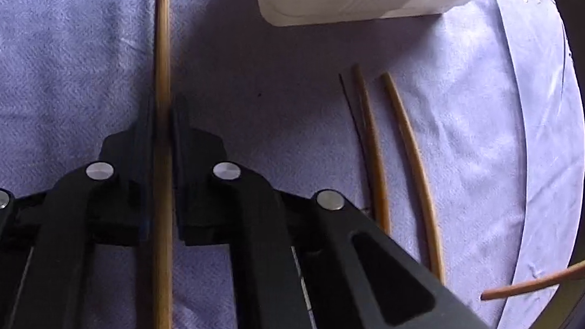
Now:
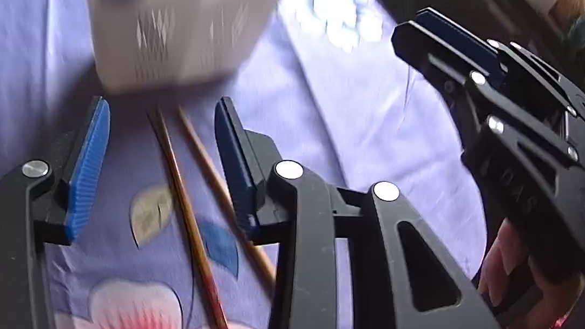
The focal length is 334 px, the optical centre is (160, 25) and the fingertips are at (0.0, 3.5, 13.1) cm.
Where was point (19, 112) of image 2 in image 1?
[90, 54]
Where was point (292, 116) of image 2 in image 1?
[493, 89]
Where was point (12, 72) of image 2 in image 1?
out of view
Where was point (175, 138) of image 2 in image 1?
[378, 115]
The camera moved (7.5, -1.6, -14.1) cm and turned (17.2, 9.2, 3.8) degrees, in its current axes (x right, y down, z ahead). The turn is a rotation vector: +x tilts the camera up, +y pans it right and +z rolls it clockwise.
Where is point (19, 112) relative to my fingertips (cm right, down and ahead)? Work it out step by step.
Same point in image 1: (90, 54)
Lens distortion: too large to triangulate
Depth ≈ 26.4 cm
Right of the camera ≈ -12.3 cm
Down from the camera ≈ 7.6 cm
From the fingertips = (right, down, depth) − fingertips = (-12.3, 7.6, 26.4) − (0.0, 3.5, 13.1) = (-12.3, 4.1, 13.3) cm
Would the fingertips close on that exact spot? no
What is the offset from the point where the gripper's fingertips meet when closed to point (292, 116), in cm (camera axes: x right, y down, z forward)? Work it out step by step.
Same point in image 1: (493, 89)
Lens distortion: too large to triangulate
Depth ≈ 28.6 cm
Right of the camera ≈ 12.3 cm
Down from the camera ≈ 8.5 cm
From the fingertips = (right, down, depth) − fingertips = (12.3, 8.5, 28.6) − (0.0, 3.5, 13.1) = (12.3, 5.0, 15.5) cm
Would the fingertips close on that exact spot? no
